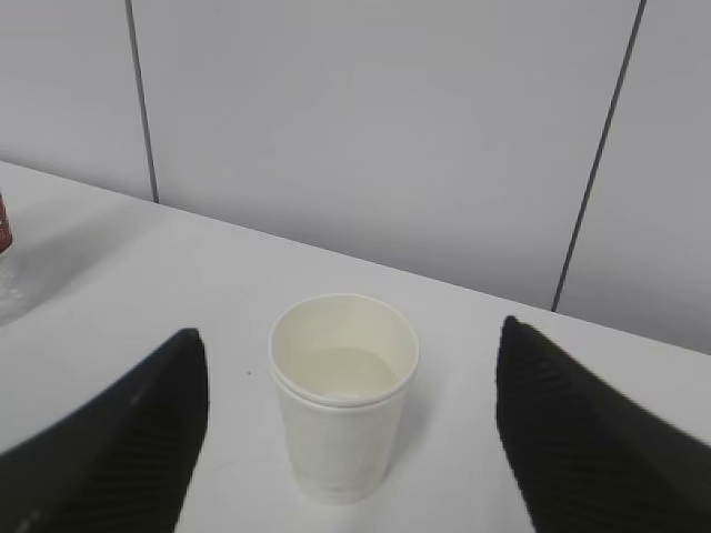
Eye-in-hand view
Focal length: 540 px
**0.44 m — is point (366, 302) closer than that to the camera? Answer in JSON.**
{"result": true}

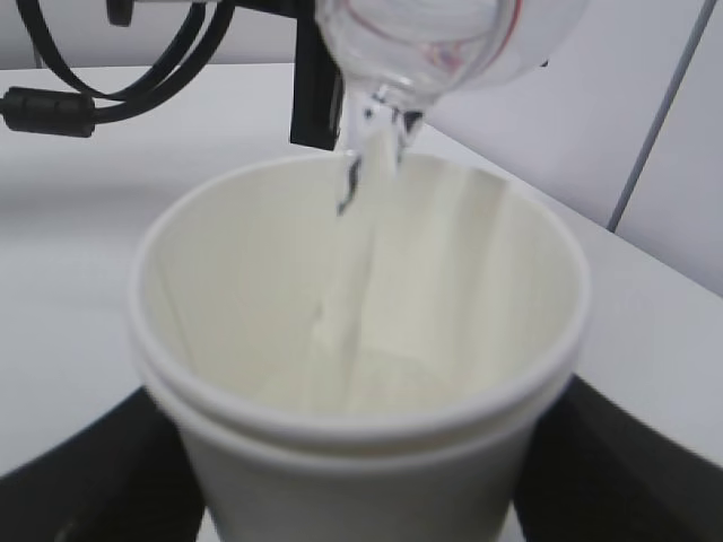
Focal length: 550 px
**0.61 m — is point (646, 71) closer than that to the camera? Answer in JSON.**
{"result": true}

